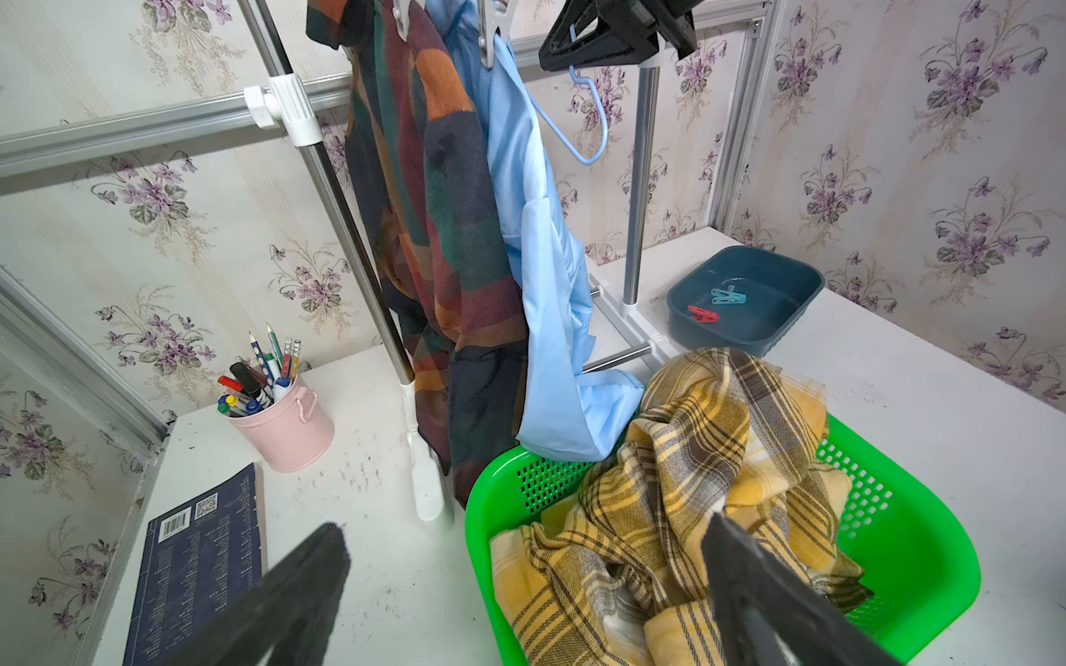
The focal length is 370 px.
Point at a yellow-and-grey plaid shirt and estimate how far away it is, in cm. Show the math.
Location: (692, 473)
Edge pixels: (493, 574), (837, 469)
Apparent span = √((837 − 493)² + (574 − 469)²) = 360 px
Physical span ≈ 33.0 cm
Distance = focal length × physical span / apparent span = 370 × 33.0 / 360 = 33.9 cm
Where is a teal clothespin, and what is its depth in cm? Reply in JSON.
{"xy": [728, 297], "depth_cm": 66.9}
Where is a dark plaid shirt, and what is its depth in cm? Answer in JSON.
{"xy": [444, 201], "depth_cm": 22.7}
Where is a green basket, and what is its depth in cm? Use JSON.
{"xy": [923, 577], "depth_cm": 29.5}
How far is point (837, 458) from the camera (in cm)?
36.6
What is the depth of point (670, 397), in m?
0.39
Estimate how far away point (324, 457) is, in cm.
52.4
